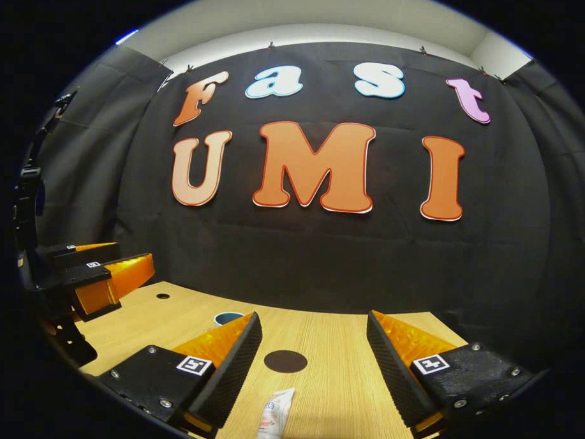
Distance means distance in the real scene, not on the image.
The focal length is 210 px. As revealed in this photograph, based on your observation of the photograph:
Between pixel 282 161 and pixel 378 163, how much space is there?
28.1cm

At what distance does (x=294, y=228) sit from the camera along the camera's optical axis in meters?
0.59

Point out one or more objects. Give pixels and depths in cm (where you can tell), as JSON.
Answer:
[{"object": "dark round coaster", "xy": [285, 361], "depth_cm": 33.2}, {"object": "toothpaste", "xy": [275, 417]}]

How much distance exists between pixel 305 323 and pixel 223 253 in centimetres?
37.0

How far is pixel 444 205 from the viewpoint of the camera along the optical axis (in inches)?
18.67

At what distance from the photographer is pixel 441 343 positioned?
7.0cm

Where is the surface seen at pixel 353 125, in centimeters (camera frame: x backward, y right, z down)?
(-53.4, 17.4, -32.4)

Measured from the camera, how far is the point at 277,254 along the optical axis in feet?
2.02

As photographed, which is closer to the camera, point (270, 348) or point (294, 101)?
point (270, 348)

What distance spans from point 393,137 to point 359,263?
443 millimetres

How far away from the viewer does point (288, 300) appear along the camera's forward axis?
2.029 ft

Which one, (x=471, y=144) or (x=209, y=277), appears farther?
(x=209, y=277)

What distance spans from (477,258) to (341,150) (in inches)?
23.47

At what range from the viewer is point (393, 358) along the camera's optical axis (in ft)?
0.23

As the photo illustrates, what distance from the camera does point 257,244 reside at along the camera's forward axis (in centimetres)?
62.8

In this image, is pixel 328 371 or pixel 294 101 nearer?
pixel 328 371

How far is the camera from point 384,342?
0.292 feet

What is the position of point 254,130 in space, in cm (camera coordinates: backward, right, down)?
(-61.1, -13.3, -33.4)
